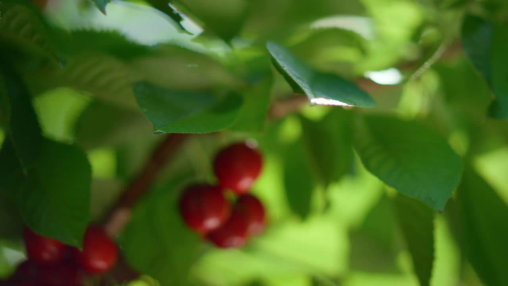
> Tell me the distance from the camera to the red cherry at (204, 207). Give it in centimeters.
32.3 cm.
> Tell me the distance between the red cherry at (204, 207) and the cluster of cherries at (217, 204). Give it in centimeters.
1.1 cm.
> Could you work out the distance between the surface at (288, 233) and the surface at (291, 188) (centimeters)?
7.5 cm.
> which of the surface at (433, 169) and the cluster of cherries at (217, 204) does the camera see from farther away
The cluster of cherries at (217, 204).
> How far is the surface at (291, 188) from where the picture was taken (centimeters)?
34.4 cm.
> Compare the depth of the surface at (461, 97) and the surface at (288, 233). Which is farther?
The surface at (288, 233).
